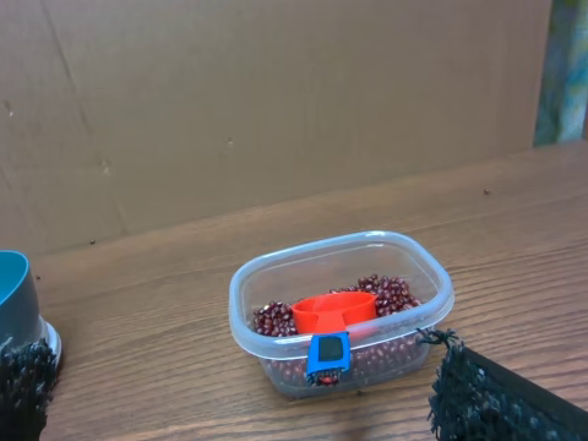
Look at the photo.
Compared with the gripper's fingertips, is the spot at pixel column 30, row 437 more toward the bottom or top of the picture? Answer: Bottom.
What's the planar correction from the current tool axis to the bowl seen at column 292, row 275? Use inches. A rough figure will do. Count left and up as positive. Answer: (-1, -5)
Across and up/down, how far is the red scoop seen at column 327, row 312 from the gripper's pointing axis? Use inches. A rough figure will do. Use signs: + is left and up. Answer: (-2, -4)
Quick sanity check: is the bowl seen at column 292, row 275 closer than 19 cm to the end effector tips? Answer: Nope.
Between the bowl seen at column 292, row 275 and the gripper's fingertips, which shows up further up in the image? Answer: The bowl seen at column 292, row 275.
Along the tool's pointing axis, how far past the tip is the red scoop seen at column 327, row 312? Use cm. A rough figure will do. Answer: 15
